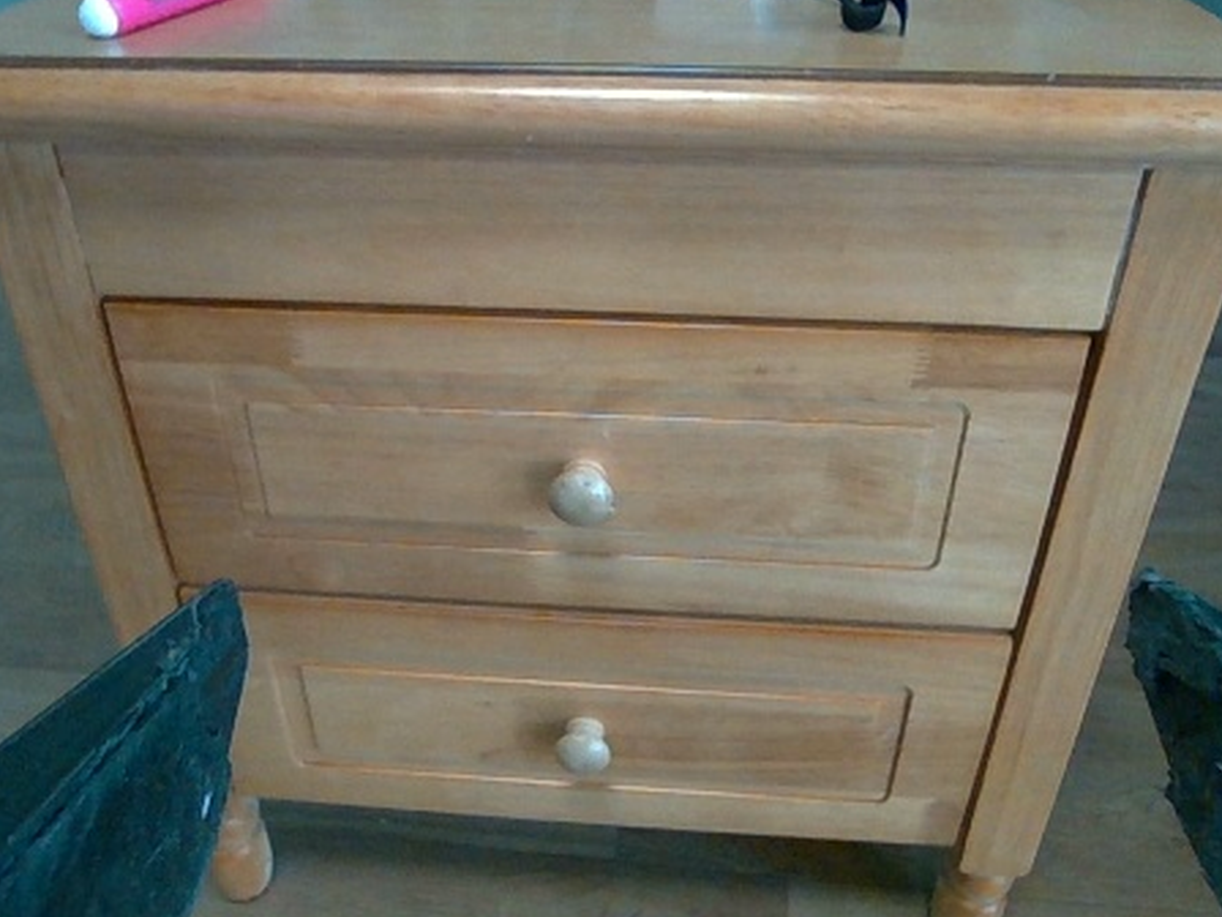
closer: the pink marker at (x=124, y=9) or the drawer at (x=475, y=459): pink marker
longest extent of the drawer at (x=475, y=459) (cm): 35.5
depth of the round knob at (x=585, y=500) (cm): 41.4
